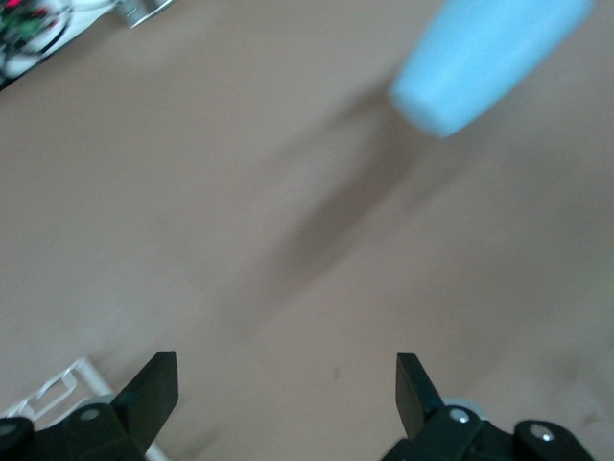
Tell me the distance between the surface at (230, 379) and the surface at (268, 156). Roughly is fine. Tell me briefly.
Straight line: 0.36 metres.

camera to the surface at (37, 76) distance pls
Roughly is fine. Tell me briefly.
Somewhere near 0.57 metres.

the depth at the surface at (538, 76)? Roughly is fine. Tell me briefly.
Estimated at 0.64 metres.

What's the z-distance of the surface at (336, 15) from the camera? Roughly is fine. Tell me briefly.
Roughly 0.61 metres from the viewpoint.

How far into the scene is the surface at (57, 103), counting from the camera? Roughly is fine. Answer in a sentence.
That's 0.57 metres.

